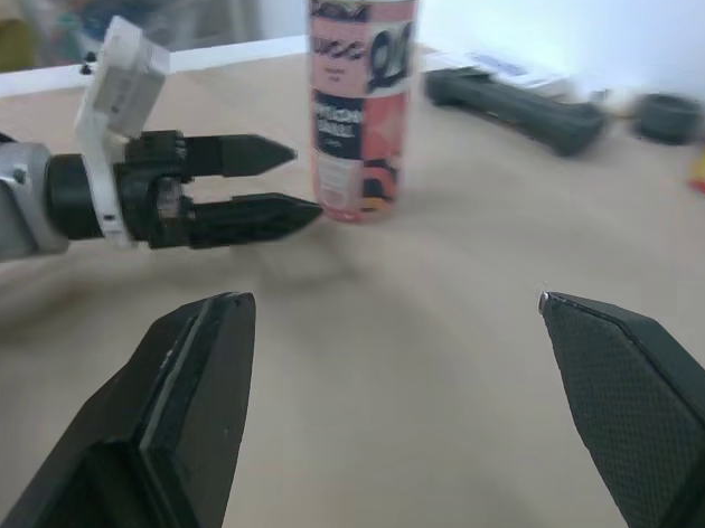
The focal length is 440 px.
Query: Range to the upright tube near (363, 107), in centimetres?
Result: 28 cm
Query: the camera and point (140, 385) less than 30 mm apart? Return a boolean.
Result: False
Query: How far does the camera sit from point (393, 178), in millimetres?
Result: 322 mm
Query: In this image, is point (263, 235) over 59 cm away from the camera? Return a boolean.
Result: False
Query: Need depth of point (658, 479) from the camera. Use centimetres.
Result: 6 cm
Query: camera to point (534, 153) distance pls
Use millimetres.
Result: 434 mm
